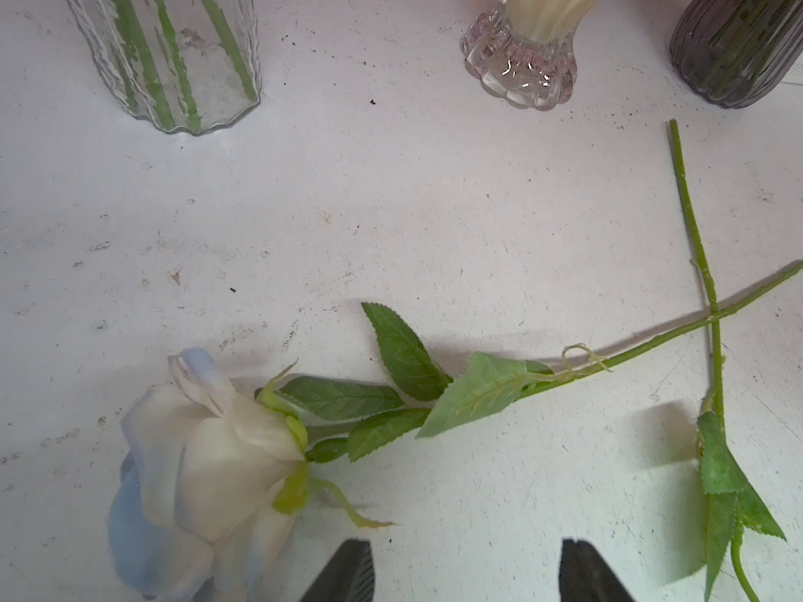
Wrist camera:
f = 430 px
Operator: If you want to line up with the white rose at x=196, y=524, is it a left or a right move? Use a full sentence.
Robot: Aligning the TCP with the white rose at x=196, y=524 requires a shift to the left.
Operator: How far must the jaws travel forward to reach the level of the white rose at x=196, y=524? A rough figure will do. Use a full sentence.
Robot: The forward offset of the white rose at x=196, y=524 from the gripper's fingertips along the gripper's pointing direction is 0.02m.
